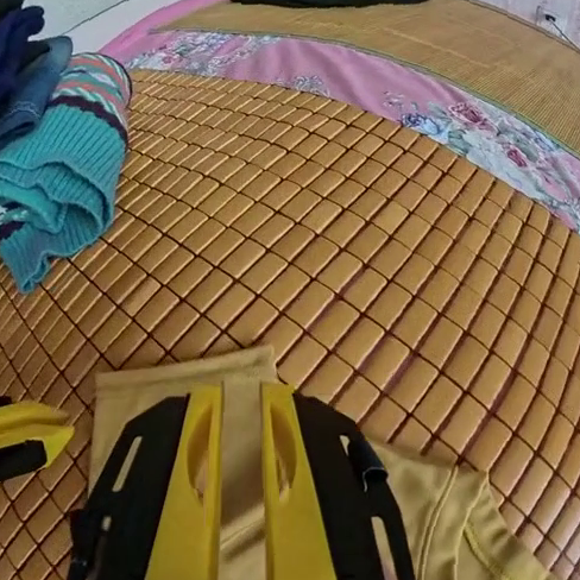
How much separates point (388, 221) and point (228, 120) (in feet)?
0.941

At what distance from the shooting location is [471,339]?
10.87 inches

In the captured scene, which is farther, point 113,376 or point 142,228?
point 142,228

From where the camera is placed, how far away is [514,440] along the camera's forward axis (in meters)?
0.228

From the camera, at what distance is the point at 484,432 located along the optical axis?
0.768ft

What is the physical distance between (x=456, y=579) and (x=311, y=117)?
0.540m

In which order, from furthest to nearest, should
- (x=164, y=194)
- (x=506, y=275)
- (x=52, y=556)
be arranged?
(x=164, y=194)
(x=506, y=275)
(x=52, y=556)

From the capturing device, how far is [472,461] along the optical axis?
0.732 feet

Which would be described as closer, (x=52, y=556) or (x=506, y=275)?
(x=52, y=556)

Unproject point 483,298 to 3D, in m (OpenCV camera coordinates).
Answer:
(0.184, -0.001, 0.297)

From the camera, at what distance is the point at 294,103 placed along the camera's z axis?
18.84 inches

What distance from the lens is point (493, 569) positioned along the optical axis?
17.4 cm

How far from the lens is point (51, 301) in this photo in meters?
0.331

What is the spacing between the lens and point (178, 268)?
1.093ft

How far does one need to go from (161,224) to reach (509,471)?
42.2cm

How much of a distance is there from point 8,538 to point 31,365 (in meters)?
0.194

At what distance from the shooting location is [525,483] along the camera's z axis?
0.682 ft

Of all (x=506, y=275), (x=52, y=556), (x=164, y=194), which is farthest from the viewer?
(x=164, y=194)

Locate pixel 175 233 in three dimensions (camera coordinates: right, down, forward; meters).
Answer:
(-0.123, -0.066, 0.358)

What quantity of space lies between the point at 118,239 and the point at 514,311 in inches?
16.82

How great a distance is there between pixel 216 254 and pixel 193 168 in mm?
154

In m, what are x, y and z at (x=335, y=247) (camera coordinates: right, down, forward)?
(0.045, -0.042, 0.332)
